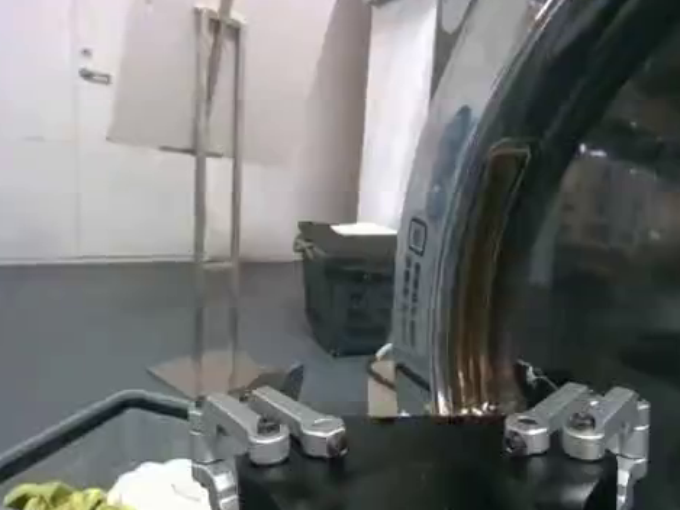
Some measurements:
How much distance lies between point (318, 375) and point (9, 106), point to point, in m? 2.43
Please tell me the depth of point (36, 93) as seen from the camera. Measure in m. 2.83
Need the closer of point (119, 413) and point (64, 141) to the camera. point (119, 413)
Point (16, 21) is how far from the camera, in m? 2.75
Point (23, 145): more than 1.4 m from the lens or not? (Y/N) Y
